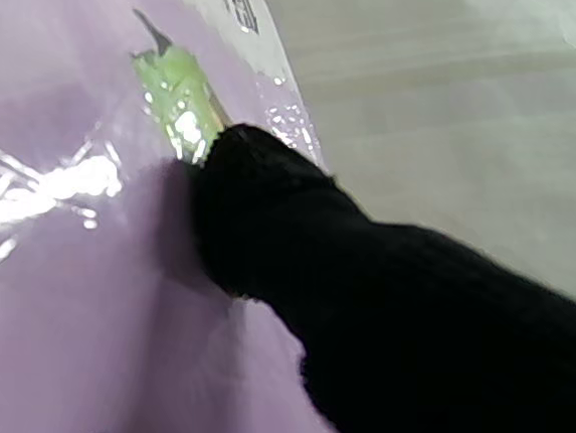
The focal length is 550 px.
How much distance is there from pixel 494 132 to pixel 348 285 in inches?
20.97

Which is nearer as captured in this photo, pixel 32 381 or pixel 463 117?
pixel 32 381

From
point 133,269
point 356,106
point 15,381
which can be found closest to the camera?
point 15,381

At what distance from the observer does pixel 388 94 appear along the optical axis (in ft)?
1.84

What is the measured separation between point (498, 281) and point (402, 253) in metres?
0.01

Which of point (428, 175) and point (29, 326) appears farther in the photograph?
point (428, 175)

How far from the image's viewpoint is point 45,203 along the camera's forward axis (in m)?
0.08

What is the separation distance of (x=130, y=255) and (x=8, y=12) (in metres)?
0.04

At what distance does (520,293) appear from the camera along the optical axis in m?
0.07

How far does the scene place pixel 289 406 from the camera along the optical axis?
0.12 m

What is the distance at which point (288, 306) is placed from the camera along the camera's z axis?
86 mm

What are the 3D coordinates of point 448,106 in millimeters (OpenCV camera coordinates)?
(143, -102, 568)

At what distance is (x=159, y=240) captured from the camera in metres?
0.10

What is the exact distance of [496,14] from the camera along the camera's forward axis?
0.59 meters

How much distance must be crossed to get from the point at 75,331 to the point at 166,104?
0.196ft

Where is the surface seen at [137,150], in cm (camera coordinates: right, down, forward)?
(-2.8, -1.3, 10.1)

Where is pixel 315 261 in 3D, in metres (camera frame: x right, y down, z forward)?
(0.003, 0.006, 0.081)

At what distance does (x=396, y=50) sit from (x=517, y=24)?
11.4cm

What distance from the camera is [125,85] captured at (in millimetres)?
105

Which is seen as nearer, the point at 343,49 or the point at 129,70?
the point at 129,70

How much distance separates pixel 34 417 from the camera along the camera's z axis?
62mm

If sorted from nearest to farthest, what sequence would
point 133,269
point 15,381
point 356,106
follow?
point 15,381, point 133,269, point 356,106
